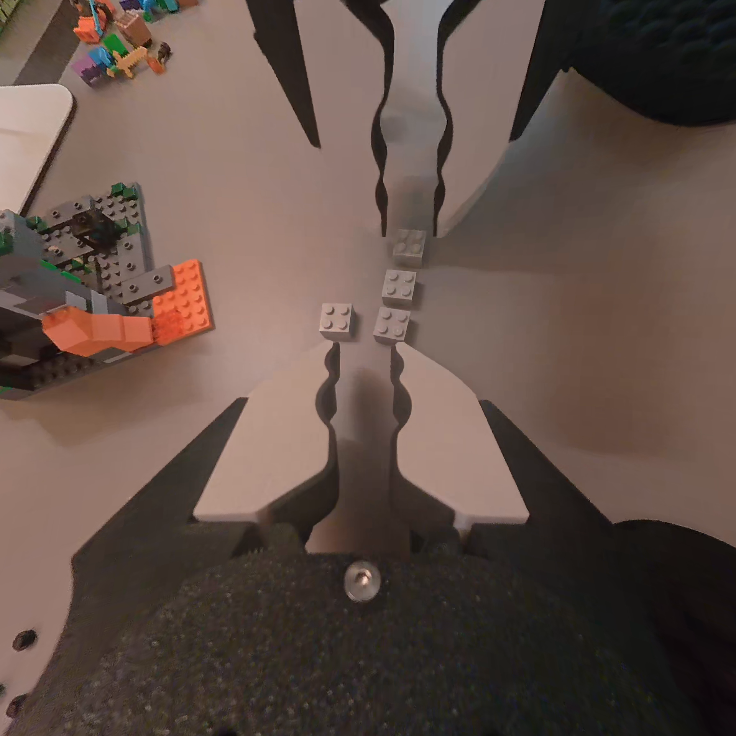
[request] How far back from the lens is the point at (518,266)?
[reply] 16.5 cm
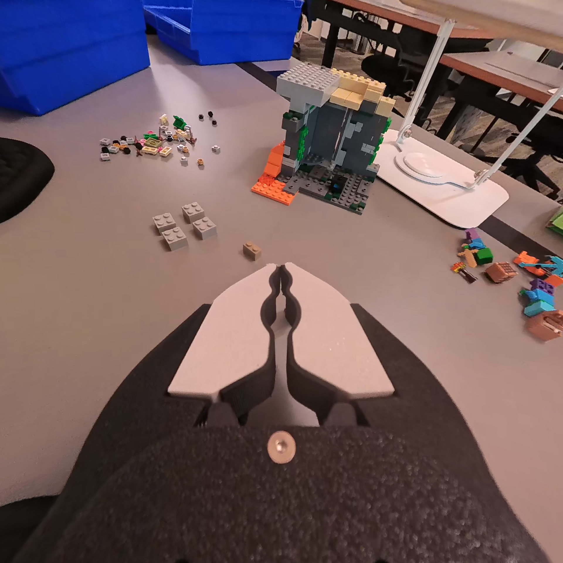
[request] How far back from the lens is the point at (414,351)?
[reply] 18.6 cm
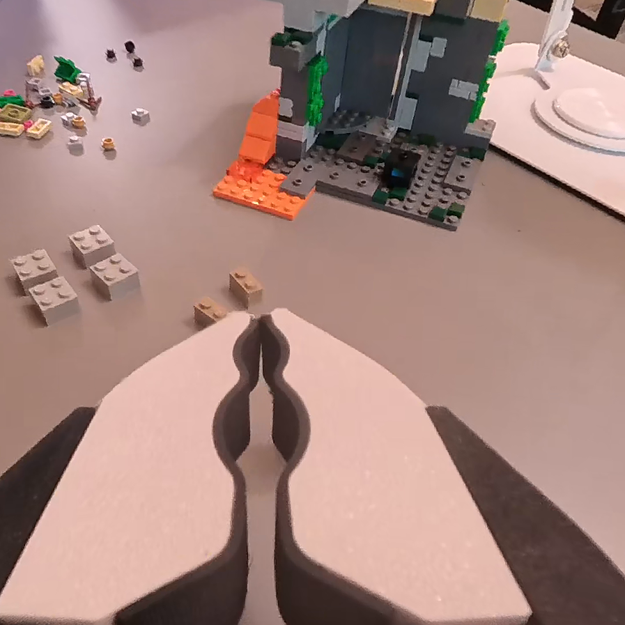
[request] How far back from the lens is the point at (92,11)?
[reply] 47.9 cm
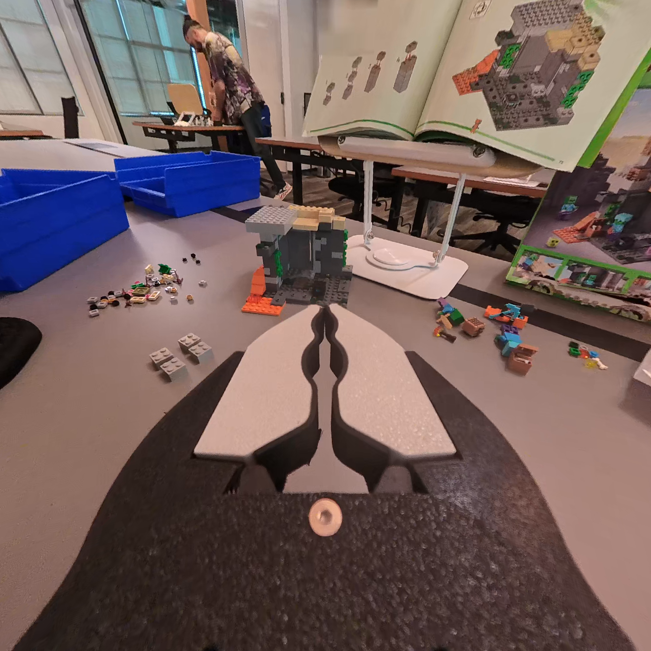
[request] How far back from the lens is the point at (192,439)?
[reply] 6.7 cm
